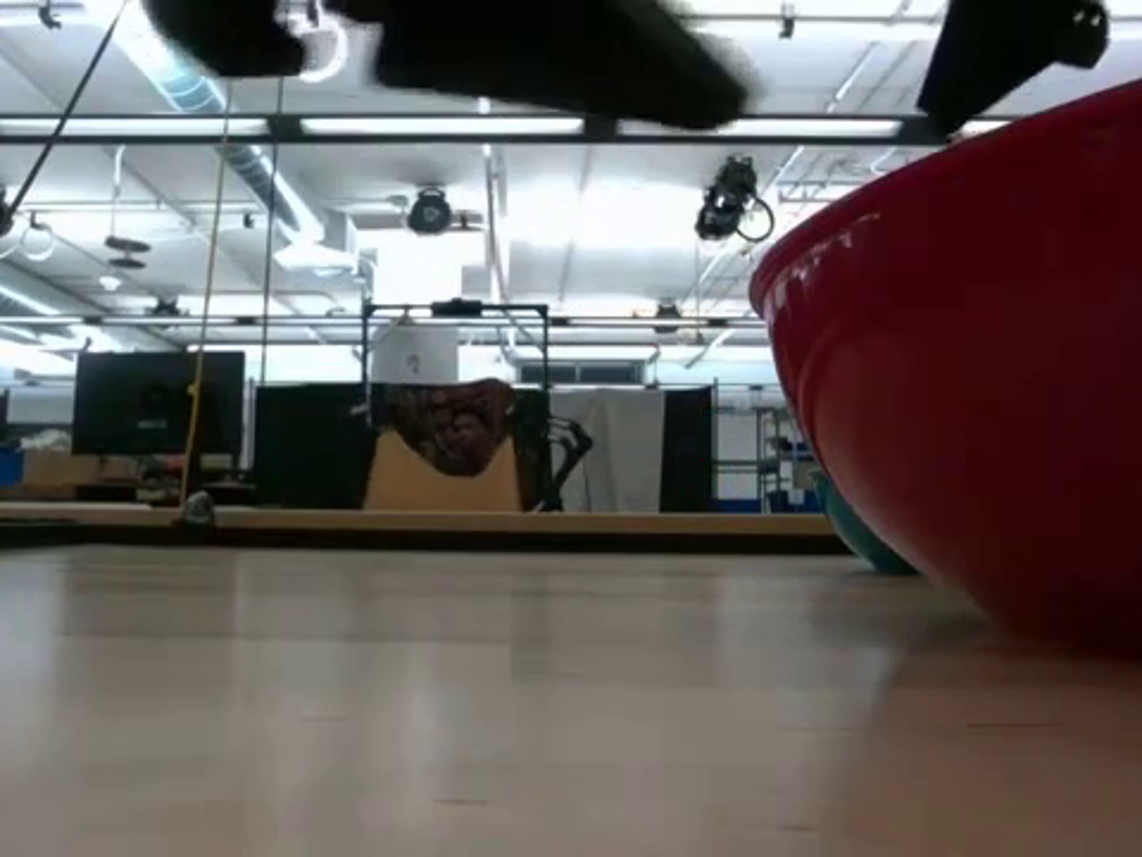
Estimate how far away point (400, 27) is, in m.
0.169
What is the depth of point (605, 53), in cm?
17.5
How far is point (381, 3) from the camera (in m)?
0.170
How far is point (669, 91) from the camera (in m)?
0.177
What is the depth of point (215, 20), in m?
0.139
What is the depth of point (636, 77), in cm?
17.6
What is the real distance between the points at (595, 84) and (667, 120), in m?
0.018
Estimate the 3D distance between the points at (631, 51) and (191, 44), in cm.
9.2
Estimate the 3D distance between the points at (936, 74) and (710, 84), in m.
0.268
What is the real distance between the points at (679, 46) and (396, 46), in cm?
6.2
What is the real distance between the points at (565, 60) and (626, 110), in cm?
1.8
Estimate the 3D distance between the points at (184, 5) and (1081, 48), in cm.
46.3
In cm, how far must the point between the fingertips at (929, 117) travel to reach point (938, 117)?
1.5
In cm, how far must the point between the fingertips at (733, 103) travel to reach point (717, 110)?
1.9
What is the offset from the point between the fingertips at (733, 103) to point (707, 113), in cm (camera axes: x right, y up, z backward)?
-1.0, -0.8, 1.4
